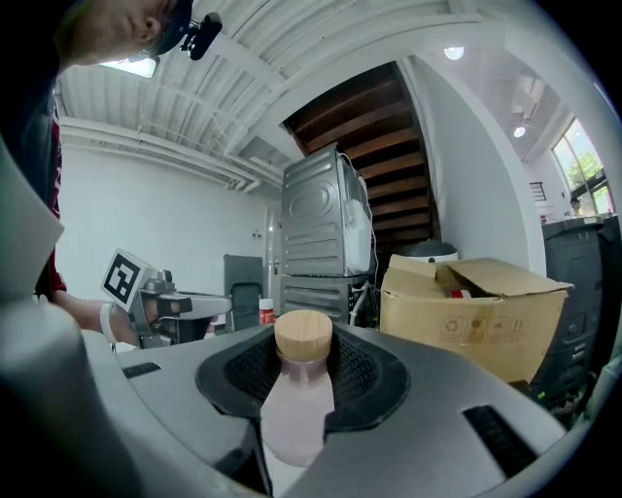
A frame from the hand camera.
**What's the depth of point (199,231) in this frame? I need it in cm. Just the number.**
174.3

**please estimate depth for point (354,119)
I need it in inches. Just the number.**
46.2

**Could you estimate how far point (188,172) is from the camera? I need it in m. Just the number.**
1.632

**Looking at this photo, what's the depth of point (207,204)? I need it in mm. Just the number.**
1847

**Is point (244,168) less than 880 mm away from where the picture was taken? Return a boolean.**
False

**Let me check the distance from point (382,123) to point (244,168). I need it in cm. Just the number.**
181.3

